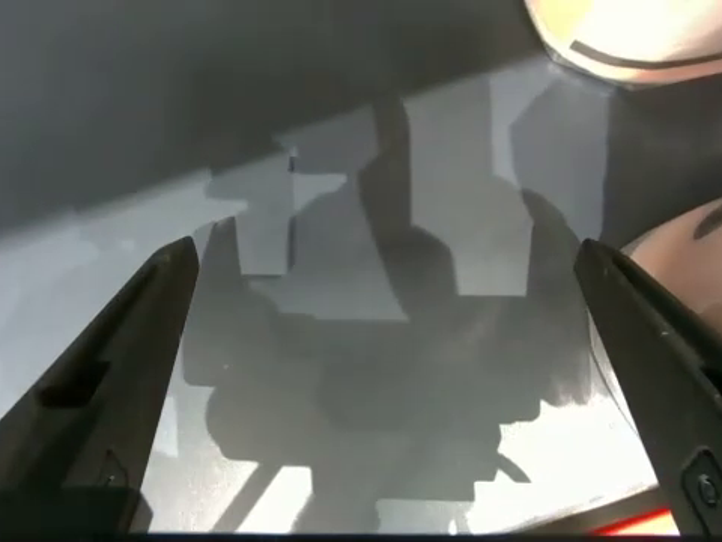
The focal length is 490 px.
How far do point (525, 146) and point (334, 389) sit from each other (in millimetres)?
95

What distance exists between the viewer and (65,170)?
15.8 centimetres

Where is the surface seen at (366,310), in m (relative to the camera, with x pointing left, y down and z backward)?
(-0.002, 0.012, -0.150)

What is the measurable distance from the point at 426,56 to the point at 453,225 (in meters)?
0.056

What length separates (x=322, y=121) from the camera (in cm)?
15.8

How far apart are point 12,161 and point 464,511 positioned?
17.9 cm

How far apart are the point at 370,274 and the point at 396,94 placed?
0.193 feet

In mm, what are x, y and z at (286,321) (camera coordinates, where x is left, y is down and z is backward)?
(23, 16, -150)

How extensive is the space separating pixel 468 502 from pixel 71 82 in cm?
18.3

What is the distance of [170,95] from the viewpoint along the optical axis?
6.33 inches

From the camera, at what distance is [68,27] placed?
16.5cm

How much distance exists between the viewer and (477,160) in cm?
15.5

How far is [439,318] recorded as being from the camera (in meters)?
0.149

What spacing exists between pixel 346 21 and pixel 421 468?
0.466 feet

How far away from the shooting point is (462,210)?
15.3 centimetres

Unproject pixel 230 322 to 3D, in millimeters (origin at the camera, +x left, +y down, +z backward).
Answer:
(40, 16, -151)

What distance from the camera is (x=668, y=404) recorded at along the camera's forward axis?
93 millimetres

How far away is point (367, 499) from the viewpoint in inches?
5.56
